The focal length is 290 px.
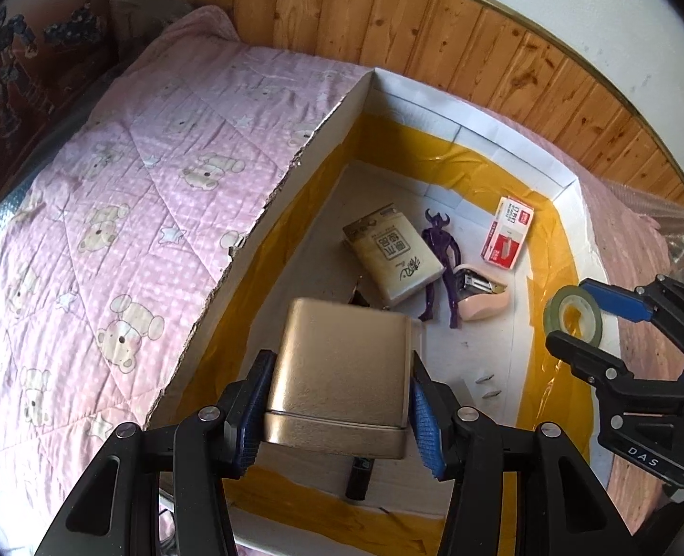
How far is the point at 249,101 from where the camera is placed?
1.129 feet

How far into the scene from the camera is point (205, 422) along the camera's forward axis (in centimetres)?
7.0

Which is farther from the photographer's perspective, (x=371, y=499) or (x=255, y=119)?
(x=255, y=119)

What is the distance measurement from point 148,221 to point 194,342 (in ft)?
0.681

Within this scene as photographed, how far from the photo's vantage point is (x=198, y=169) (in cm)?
27.2

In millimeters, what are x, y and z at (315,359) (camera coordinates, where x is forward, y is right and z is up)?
(86, -8, -24)

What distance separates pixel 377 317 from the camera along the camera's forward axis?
0.096 m

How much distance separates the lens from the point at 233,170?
27.9 cm

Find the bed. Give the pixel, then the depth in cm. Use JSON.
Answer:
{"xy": [100, 203], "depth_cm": 23.3}

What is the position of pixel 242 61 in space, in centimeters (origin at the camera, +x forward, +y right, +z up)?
(40.4, -17.7, 39.1)

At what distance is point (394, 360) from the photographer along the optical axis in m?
0.088

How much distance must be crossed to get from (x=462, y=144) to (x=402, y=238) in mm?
110

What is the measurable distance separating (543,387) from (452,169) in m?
0.216

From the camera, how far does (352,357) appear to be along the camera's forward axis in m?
0.087

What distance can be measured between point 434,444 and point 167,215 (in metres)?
0.279

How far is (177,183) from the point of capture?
26.0 cm

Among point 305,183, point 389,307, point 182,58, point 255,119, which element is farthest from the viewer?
point 182,58

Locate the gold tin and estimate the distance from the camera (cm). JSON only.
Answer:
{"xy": [340, 370], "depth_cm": 8.5}

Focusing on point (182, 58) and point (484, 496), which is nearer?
point (484, 496)
